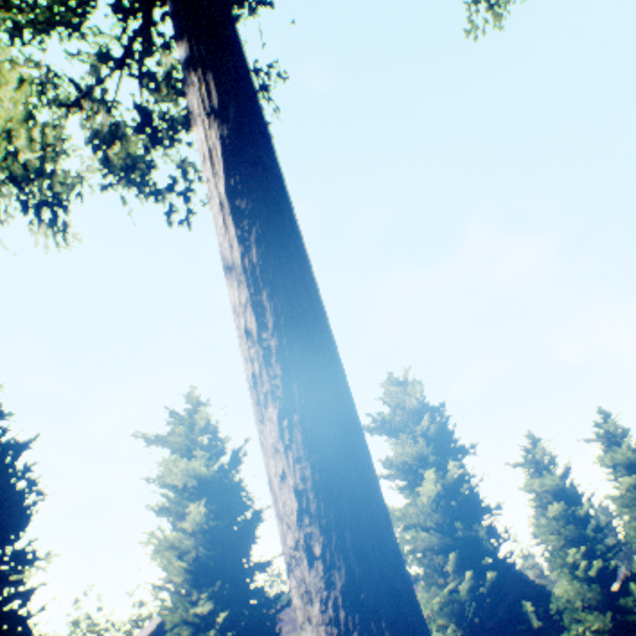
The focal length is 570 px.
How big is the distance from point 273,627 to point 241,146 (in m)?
14.3

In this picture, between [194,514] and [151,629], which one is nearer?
[194,514]

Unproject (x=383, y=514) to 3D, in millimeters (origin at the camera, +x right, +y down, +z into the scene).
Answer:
(344, 1018, 2818)

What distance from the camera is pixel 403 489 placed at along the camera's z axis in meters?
21.7

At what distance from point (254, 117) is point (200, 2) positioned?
3.80 feet

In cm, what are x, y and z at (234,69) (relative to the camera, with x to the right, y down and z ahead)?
(-56, -171, 436)

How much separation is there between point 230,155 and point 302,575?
2613 millimetres

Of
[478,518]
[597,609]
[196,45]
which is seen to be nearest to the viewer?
[196,45]

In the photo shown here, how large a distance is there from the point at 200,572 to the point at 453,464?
9.92 meters

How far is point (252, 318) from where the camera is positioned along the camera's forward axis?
10.8 ft

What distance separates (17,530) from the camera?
13346 millimetres

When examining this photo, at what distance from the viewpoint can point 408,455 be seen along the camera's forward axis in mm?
22064

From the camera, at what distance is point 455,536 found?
66.3 ft

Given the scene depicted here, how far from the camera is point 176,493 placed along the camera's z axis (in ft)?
57.5

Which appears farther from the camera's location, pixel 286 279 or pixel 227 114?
pixel 227 114

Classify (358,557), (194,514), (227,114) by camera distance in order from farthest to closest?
(194,514)
(227,114)
(358,557)

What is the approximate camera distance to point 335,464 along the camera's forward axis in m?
2.81

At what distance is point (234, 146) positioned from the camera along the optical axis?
392 cm

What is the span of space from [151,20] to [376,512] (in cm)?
752

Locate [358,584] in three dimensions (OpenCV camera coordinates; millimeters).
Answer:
(191, 1229, 2489)

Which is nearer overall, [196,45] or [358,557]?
[358,557]

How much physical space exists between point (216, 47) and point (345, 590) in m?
3.75

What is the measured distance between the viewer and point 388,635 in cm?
236
